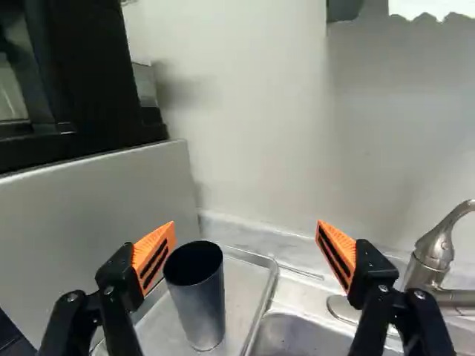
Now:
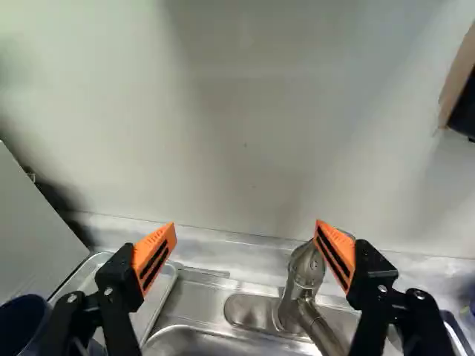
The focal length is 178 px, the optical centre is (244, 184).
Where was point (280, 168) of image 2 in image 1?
[394, 174]
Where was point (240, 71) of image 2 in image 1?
[374, 101]
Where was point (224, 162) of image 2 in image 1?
[343, 167]
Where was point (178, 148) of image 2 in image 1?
[305, 156]
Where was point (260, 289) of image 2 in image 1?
hidden
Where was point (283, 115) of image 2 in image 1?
[405, 130]
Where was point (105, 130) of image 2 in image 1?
[251, 141]
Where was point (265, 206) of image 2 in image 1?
[372, 209]
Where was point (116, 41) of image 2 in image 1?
[287, 84]
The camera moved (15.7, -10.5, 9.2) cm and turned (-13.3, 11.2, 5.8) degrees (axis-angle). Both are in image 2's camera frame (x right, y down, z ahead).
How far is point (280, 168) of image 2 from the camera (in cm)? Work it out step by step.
Match in image 1: (394, 174)
Lens distortion: small
Without the rotation = (394, 174) rotated by (13.3, -11.2, -5.8) degrees = (344, 123)
Parallax in x = 344 - 280 = 64 px
Pixels from centre = 344 - 244 = 100 px
Depth = (focal length · move right - pixels from centre · move ahead) / parallax = (178 · 15.7 - 100 · 9.2) / 64 = (2794.6 - 920) / 64 = 1874.6 / 64 = 29.3 cm
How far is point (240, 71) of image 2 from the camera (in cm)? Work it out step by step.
Match in image 1: (374, 101)
Lens distortion: small
Without the rotation = (374, 101) rotated by (13.3, -11.2, -5.8) degrees = (330, 45)
Parallax in x = 330 - 240 = 90 px
Pixels from centre = 330 - 244 = 86 px
Depth = (focal length · move right - pixels from centre · move ahead) / parallax = (178 · 15.7 - 86 · 9.2) / 90 = (2794.6 - 791.2) / 90 = 2003.4 / 90 = 22.3 cm
